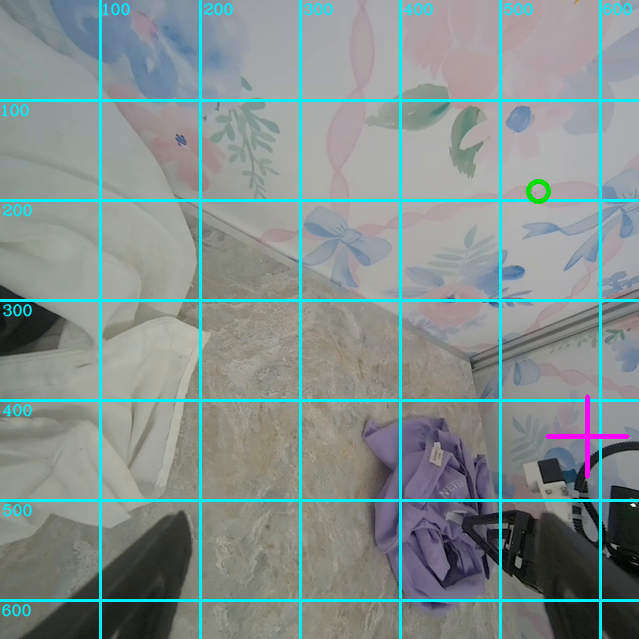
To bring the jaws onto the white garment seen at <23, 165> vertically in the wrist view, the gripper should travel 2.8 in up.
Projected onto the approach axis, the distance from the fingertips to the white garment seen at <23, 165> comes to 7.9 in.
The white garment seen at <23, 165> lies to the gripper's left.
